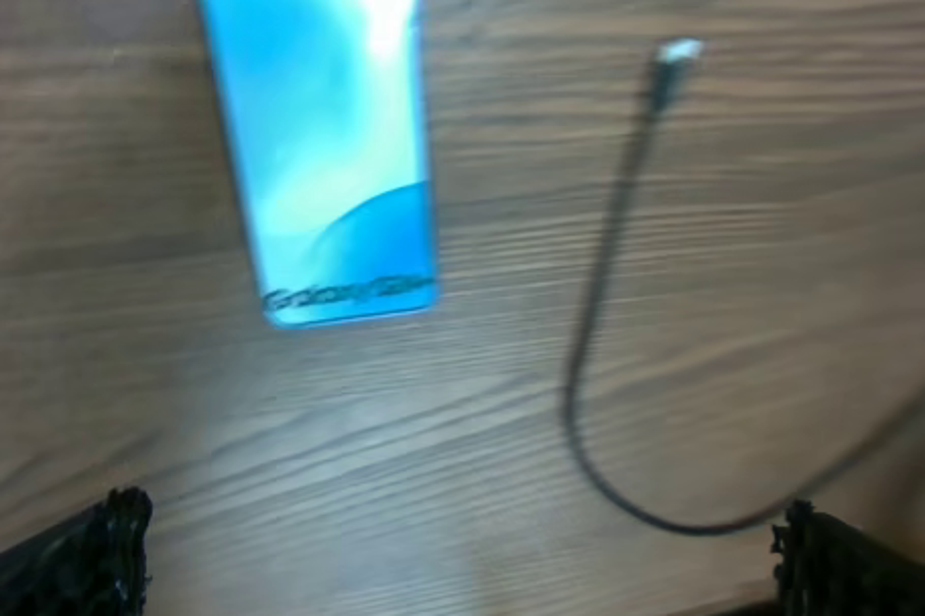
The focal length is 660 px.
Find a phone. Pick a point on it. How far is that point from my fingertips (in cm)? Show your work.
Where the fingertips would meet: at (467, 540), depth ~ 9.5 cm
Phone: at (320, 122), depth ~ 25.4 cm
Forward = object depth - fingertip depth = 25.4 - 9.5 = 15.9 cm
Right of the fingertips ~ -5.8 cm
Down from the fingertips ~ -10.4 cm
Total distance = sqrt(forward**2 + right**2 + down**2) = sqrt(15.9**2 + (-5.8)**2 + (-10.4)**2) = 19.9 cm
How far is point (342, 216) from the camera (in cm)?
27.0
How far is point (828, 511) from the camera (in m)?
0.415
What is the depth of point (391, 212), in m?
0.273
